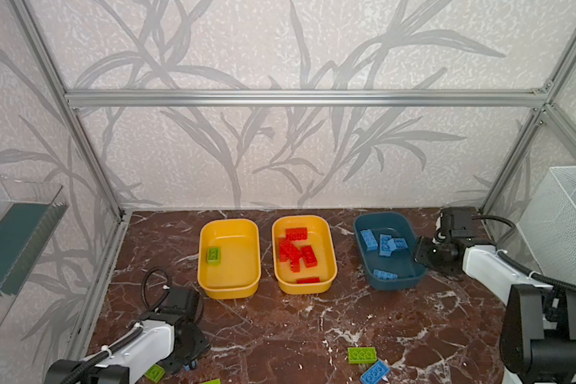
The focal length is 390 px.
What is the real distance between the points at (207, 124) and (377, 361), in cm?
74.2
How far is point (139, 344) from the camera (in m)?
0.559
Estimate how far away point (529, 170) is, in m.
1.068
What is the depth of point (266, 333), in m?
0.962
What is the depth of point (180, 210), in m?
1.245
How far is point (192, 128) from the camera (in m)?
1.048
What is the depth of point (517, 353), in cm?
53.4
